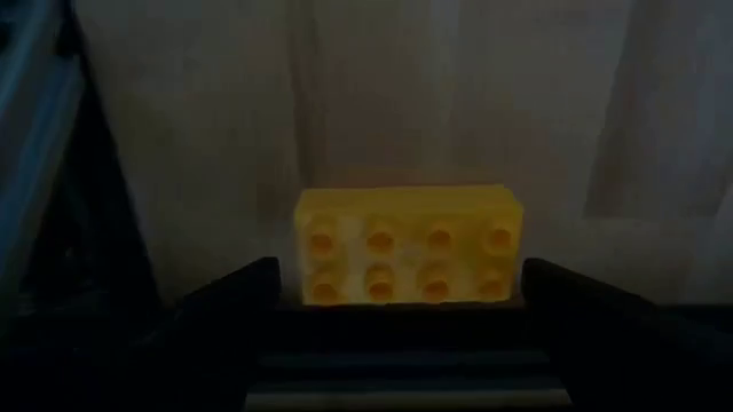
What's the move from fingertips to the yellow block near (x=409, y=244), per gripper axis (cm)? Your fingertips get to the yellow block near (x=409, y=244) if you move the hand 0.0 centimeters to the right, 0.9 centimeters up and 0.0 centimeters back.
